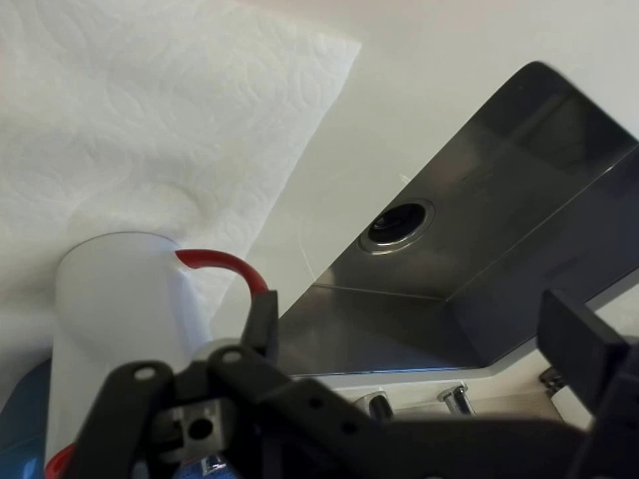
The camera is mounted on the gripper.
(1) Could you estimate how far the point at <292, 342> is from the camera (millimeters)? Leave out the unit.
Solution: 618
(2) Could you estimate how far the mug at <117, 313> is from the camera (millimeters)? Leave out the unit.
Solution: 227
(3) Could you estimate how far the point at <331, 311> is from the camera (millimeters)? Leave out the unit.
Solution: 702
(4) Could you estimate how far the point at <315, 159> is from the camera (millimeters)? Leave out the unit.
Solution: 272
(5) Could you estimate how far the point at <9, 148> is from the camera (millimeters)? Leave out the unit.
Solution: 205
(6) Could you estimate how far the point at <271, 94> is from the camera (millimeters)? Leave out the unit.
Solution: 226
